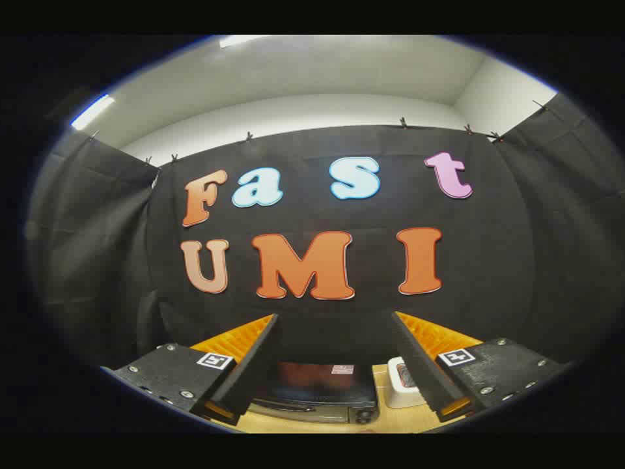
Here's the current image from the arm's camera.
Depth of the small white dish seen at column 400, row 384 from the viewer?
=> That's 419 mm.
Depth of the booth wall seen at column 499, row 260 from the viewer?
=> That's 653 mm.
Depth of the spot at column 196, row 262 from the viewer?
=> That's 858 mm.
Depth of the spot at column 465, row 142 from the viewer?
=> That's 754 mm.
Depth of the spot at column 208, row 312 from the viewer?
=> That's 823 mm.
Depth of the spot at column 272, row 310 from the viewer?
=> That's 759 mm.
